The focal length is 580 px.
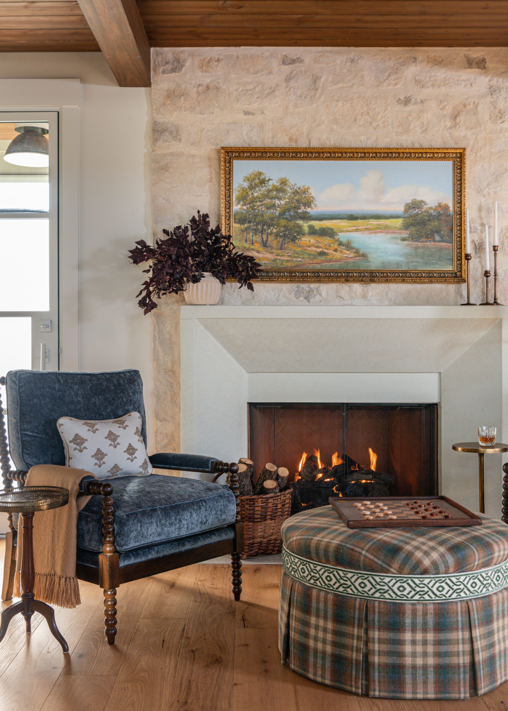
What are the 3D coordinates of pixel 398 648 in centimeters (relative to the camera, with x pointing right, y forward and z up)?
(43, 172, -88)

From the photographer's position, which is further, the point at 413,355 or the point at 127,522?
the point at 413,355

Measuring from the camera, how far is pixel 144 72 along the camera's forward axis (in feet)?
10.8

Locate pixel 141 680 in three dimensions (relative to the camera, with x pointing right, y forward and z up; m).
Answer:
(-0.37, 1.90, -1.07)

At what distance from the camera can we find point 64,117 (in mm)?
3494

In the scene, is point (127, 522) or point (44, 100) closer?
point (127, 522)

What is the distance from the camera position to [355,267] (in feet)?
11.3

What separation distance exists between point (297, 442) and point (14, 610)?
1.86 m

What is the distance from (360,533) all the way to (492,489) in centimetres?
175

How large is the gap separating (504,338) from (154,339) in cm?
203

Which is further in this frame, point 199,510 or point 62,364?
point 62,364

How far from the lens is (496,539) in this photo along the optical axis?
6.10 feet

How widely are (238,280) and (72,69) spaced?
168 centimetres

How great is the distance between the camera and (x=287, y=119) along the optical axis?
3.45m

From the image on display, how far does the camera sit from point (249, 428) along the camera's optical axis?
3488mm

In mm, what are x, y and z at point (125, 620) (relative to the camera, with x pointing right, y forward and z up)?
(-531, 2379, -1094)

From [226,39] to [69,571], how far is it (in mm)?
2958

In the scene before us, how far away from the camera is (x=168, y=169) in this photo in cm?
345

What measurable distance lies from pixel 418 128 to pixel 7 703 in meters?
3.43

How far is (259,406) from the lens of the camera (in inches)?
137

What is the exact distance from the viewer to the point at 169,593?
268 centimetres
